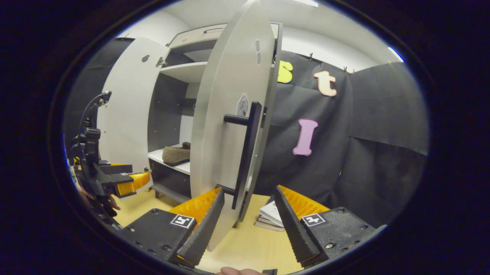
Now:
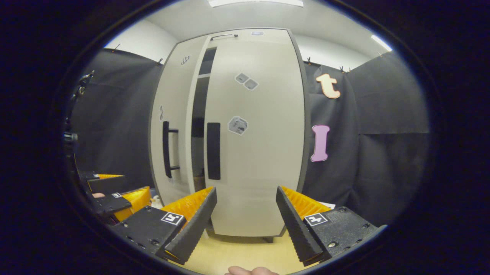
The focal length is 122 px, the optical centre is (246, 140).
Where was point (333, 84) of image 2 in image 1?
[331, 82]
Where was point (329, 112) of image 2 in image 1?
[320, 108]
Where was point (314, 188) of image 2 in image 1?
[293, 182]
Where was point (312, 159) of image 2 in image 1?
[294, 151]
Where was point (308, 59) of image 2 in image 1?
[310, 55]
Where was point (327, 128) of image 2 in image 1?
[315, 124]
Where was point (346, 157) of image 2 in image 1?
[331, 156]
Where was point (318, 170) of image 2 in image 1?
[299, 164]
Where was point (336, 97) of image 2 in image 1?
[331, 95]
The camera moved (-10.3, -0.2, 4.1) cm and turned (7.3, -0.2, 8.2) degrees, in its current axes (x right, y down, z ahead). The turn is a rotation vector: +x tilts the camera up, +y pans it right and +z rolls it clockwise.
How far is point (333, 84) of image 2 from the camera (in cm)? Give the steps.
Same point in image 1: (331, 82)
Lens distortion: too large to triangulate
Depth ≈ 66.6 cm
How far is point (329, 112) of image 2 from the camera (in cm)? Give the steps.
Same point in image 1: (320, 108)
Lens distortion: too large to triangulate
Depth ≈ 71.5 cm
